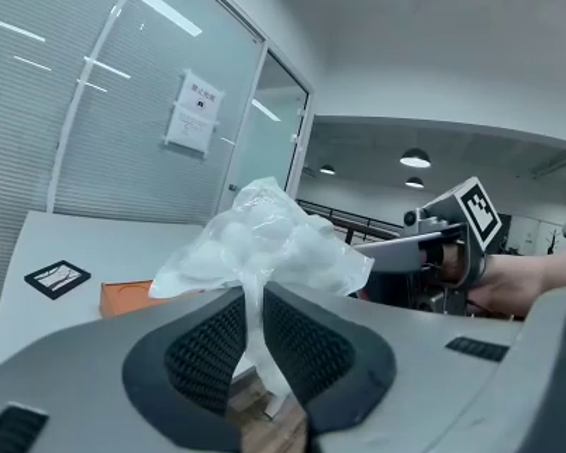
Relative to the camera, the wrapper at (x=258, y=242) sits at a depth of 12.6 cm.
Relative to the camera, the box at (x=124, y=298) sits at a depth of 40.5 cm.
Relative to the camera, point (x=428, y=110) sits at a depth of 170.2 cm.
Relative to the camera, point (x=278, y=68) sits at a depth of 167.9 cm.
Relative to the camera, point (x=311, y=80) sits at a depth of 207.5 cm.
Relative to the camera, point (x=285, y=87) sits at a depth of 186.4 cm.
